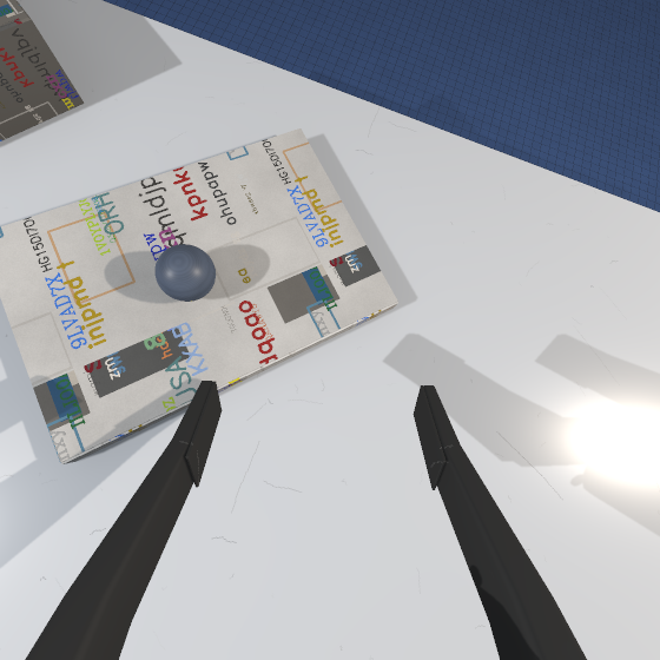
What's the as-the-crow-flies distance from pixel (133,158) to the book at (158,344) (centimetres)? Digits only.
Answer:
12.5
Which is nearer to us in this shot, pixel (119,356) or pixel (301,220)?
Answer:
pixel (119,356)
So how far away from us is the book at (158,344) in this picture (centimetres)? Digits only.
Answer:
18.7
